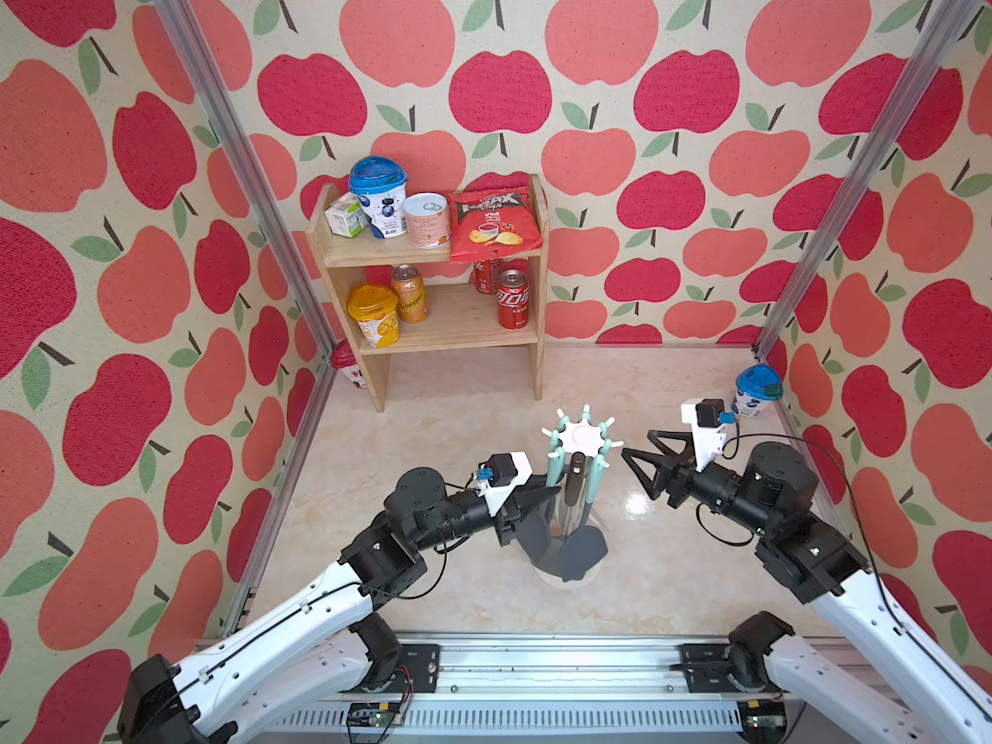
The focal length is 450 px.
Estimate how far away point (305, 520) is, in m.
0.927
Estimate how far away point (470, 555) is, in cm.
87.8
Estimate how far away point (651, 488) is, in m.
0.615
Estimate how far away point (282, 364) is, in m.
1.042
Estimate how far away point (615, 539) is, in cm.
90.1
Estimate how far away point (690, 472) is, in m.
0.585
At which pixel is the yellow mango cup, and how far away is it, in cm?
(378, 323), 87.9 cm
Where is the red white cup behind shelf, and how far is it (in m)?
(343, 358), 1.070 m
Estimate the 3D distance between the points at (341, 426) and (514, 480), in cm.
68.4
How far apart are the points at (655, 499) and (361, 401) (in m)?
0.774
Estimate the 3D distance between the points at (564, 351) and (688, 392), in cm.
33.3
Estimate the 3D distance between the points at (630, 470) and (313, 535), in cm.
67.4
